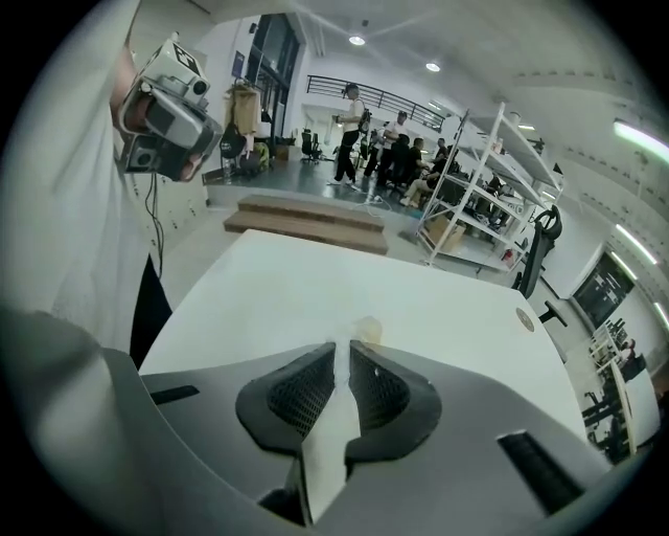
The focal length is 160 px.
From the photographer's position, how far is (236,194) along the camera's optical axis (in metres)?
1.831

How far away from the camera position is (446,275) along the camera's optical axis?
235mm

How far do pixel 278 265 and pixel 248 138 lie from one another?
2758 millimetres

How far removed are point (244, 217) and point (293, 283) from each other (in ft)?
6.114

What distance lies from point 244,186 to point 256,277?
94.77 inches

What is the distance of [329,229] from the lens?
172.0cm

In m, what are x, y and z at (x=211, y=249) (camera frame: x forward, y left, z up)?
(1.259, 1.256, 0.172)

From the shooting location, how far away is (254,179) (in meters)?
2.141

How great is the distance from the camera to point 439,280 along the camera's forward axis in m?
0.221

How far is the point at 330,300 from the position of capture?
15.4 centimetres

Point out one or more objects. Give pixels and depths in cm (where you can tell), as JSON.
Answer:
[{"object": "tabletop", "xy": [314, 282], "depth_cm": 16.8}, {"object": "tissue", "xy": [363, 331]}]

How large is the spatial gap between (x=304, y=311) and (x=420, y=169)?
3416 millimetres

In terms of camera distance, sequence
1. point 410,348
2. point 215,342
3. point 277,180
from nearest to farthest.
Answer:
1. point 215,342
2. point 410,348
3. point 277,180

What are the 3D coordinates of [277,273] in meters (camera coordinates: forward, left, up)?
(0.165, 0.071, -0.007)

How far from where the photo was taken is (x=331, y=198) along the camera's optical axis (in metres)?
2.040

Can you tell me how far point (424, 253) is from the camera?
77.60 inches

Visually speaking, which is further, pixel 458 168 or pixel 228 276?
pixel 458 168

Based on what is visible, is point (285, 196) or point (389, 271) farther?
point (285, 196)
